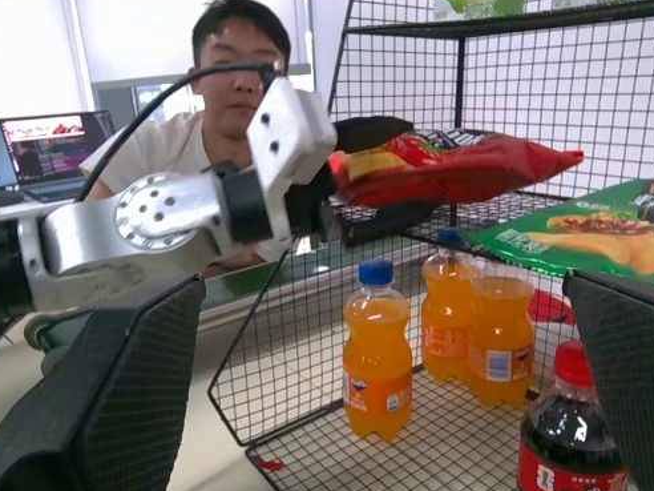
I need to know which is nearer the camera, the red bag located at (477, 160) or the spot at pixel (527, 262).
The spot at pixel (527, 262).
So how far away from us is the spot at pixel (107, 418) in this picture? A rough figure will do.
6 cm.
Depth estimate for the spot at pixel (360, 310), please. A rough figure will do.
43 cm.
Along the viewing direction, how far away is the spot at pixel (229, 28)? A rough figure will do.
84 cm.
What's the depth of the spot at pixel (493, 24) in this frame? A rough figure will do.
39 cm.
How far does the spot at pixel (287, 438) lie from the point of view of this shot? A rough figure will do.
47 cm.
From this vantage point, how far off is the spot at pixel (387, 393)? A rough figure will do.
43 cm.
